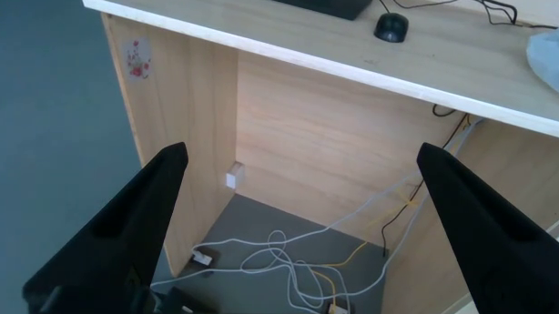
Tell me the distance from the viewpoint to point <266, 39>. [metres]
0.399 m
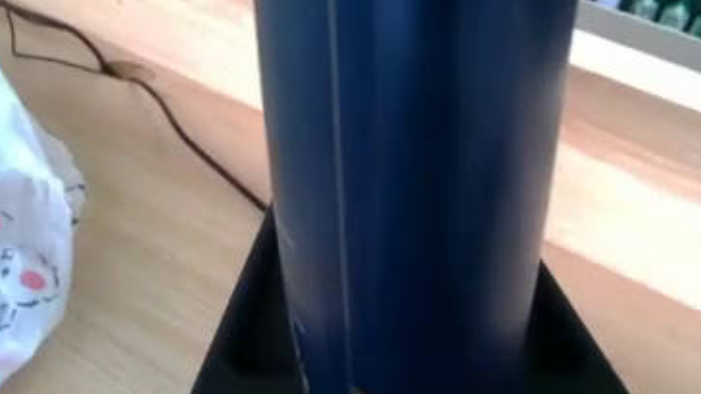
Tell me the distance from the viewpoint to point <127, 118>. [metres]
0.497 m
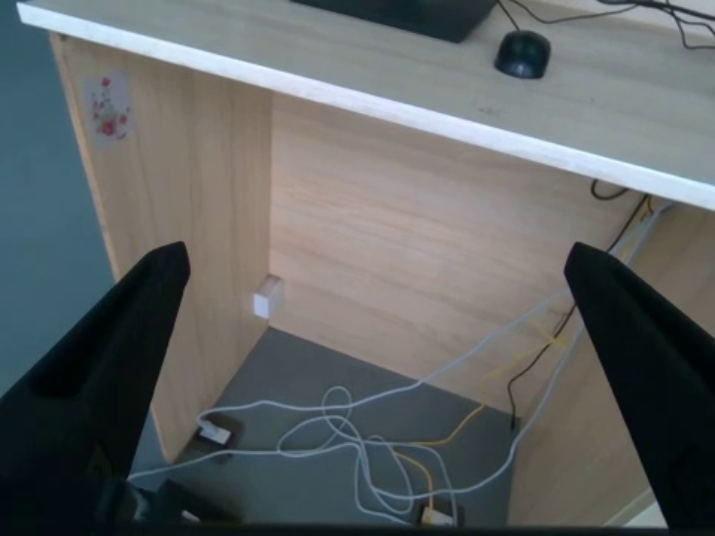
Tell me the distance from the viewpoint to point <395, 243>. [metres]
1.089 m
